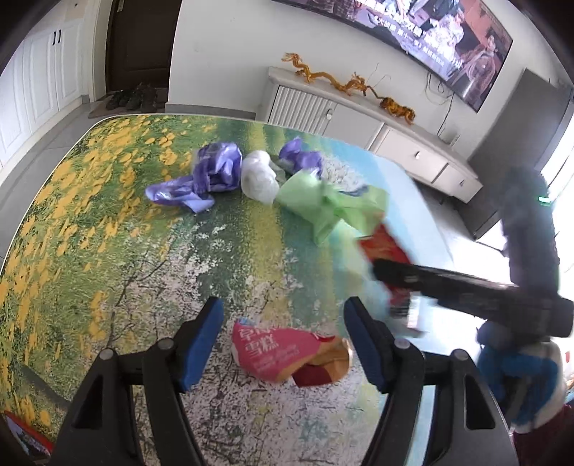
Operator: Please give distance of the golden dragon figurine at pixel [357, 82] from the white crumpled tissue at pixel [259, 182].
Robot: About 45.8 inches
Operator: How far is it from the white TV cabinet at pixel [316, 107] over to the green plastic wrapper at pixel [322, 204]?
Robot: About 36.8 inches
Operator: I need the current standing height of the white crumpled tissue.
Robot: About 1.2 inches
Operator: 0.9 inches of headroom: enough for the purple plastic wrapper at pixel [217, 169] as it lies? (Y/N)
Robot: N
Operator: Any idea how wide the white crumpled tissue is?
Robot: About 1.3 inches
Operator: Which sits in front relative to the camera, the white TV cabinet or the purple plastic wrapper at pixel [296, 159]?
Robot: The purple plastic wrapper
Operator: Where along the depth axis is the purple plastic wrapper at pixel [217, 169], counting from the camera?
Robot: About 6.7 inches
